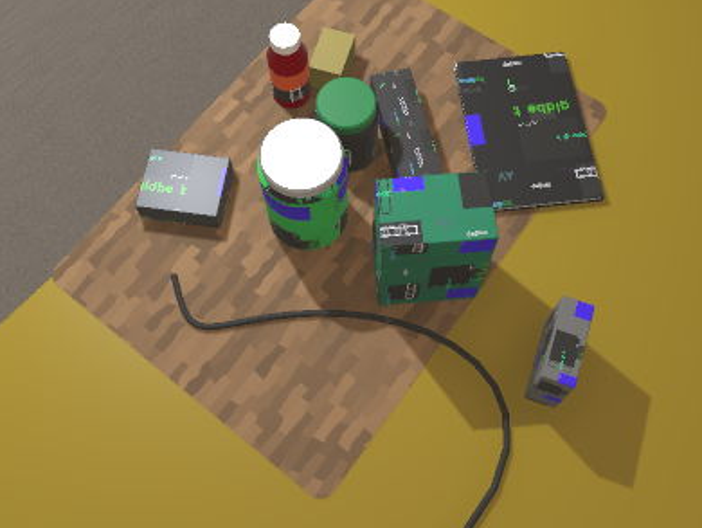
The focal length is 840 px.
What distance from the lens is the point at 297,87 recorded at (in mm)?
877

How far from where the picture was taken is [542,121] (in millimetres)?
894

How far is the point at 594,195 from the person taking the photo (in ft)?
2.83

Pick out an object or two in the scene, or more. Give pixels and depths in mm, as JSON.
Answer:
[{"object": "jar", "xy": [305, 182], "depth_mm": 732}, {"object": "box", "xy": [432, 236], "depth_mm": 693}]

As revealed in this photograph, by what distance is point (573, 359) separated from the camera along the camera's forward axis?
0.73 m

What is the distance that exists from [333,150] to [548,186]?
25.1 centimetres

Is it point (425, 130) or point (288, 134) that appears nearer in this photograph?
point (288, 134)

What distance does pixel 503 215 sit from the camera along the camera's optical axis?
0.87 metres

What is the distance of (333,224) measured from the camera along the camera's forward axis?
2.671 ft

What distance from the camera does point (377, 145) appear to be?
2.873 feet

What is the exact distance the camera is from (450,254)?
72.0cm

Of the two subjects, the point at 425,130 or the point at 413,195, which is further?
the point at 425,130

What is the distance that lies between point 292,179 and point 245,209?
0.15m

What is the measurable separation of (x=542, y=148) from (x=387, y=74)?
0.592ft

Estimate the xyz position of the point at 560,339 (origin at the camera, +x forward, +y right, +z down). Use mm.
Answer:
(735, 179, 63)

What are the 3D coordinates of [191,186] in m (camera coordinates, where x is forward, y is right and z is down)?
(0.848, -0.161, -0.079)

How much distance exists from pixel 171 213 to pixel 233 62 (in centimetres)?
75.6
